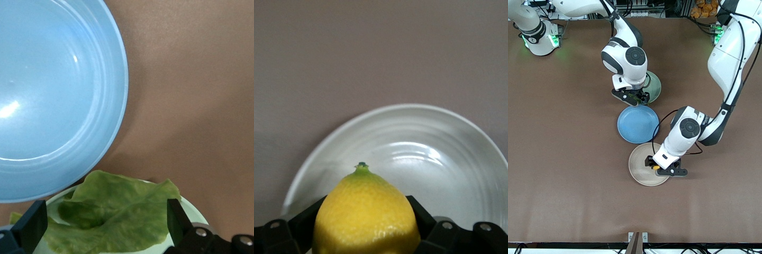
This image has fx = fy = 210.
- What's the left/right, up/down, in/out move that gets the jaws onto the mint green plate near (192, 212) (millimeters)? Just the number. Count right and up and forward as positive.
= [75, -18, 15]
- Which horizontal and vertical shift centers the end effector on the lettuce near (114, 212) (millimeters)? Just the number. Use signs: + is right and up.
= [5, -17]
